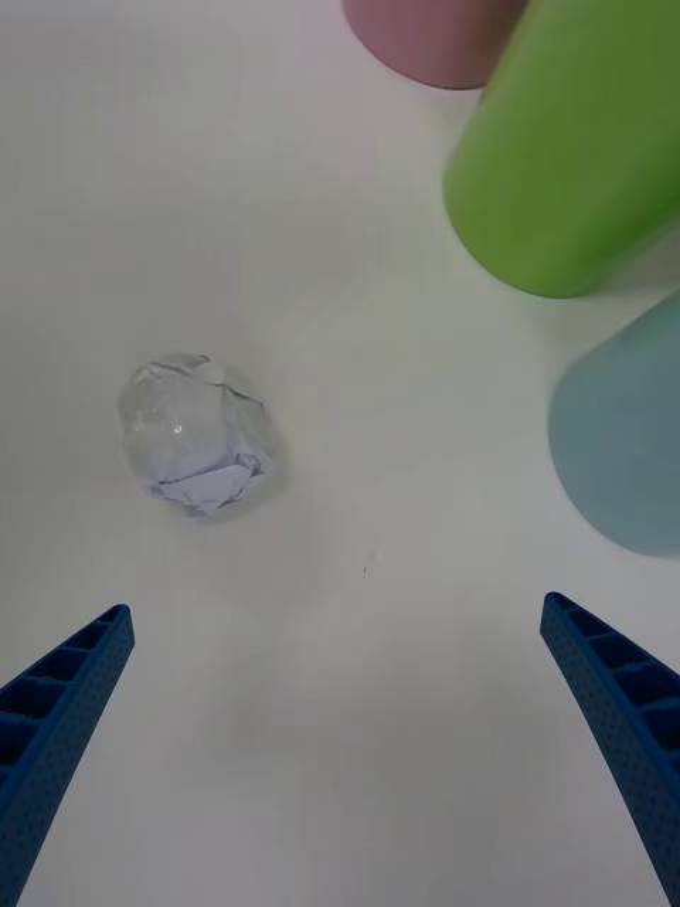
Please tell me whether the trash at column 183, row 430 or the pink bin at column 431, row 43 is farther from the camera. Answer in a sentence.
Of the trash at column 183, row 430 and the pink bin at column 431, row 43, the one with the larger depth is the pink bin.
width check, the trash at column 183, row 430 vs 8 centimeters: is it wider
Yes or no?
no
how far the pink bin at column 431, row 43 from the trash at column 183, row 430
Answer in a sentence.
Measured in 3D, the distance from the pink bin at column 431, row 43 to the trash at column 183, row 430 is 13.5 inches.
